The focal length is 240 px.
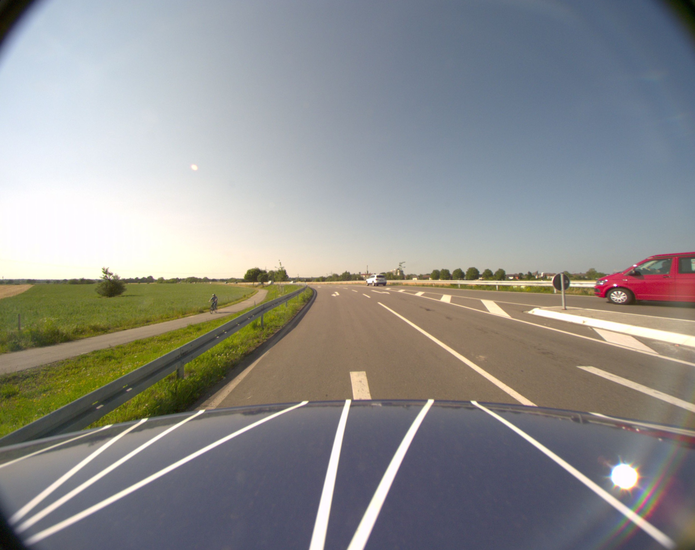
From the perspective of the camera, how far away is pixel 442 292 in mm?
19198

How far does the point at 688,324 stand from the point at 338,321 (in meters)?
10.2

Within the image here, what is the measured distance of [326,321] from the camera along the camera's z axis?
29.9 ft

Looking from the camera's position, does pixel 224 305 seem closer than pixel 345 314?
No

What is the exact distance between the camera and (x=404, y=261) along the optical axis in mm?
44711

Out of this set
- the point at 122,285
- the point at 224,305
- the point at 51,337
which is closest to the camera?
the point at 51,337

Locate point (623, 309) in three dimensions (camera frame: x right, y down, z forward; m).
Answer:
(10.57, 1.21, 9.40)

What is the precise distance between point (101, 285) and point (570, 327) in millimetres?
75590

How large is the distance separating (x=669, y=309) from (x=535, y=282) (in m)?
7.25

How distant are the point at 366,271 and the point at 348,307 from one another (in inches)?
1871

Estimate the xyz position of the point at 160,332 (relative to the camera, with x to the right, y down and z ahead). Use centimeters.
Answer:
(-987, 285, 1279)

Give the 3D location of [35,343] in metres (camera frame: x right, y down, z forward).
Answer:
(-12.35, 2.58, 9.61)

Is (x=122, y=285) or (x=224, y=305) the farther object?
(x=122, y=285)

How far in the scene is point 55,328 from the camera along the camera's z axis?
1033cm

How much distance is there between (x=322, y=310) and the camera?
39.6 ft

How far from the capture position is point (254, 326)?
24.5ft

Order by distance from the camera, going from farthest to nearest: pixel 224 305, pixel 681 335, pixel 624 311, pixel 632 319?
1. pixel 224 305
2. pixel 624 311
3. pixel 632 319
4. pixel 681 335

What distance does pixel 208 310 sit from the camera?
2478cm

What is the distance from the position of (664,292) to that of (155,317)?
2647cm

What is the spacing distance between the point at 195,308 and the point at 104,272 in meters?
50.6

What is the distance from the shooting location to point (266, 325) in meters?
8.34

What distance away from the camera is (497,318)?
8687 millimetres

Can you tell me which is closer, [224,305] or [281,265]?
[224,305]
